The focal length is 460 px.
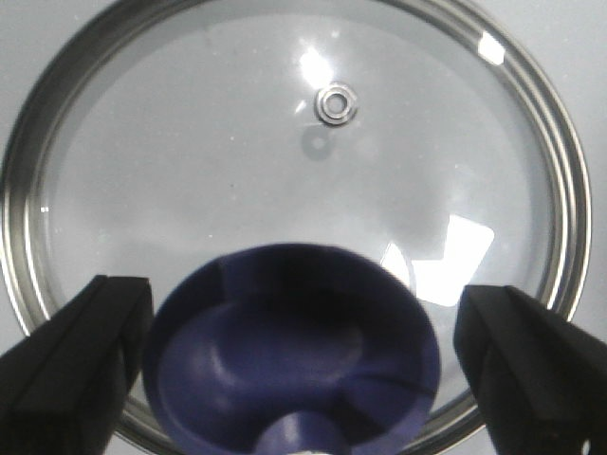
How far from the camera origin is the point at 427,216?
0.477 ft

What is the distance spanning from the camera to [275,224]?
14.6 cm

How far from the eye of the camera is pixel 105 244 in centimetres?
14.9

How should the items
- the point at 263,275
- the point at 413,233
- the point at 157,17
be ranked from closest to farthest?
the point at 263,275 < the point at 157,17 < the point at 413,233

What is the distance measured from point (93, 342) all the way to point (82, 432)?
0.016 meters

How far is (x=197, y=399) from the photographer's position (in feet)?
0.330

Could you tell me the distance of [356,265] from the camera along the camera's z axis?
0.093 m

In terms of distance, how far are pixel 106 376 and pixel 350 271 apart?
4.7cm

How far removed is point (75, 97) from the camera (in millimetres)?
133

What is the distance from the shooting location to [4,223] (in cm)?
14.2

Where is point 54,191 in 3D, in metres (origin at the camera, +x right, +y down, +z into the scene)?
(-0.076, -0.005, 0.143)

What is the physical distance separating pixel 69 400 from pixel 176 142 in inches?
3.35

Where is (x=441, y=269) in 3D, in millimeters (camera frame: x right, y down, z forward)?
(45, 21, 151)

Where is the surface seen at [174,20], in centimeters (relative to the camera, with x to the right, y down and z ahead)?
(-3.5, -5.0, 12.6)

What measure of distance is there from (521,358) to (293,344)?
45mm

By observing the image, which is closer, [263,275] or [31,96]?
[263,275]

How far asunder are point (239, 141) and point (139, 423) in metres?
0.105

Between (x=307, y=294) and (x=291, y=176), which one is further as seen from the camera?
(x=291, y=176)

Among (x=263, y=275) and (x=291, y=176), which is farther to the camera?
(x=291, y=176)

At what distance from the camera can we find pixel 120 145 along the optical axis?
138mm

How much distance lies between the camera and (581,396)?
0.072m

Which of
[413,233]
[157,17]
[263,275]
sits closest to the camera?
[263,275]

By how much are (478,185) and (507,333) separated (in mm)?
63
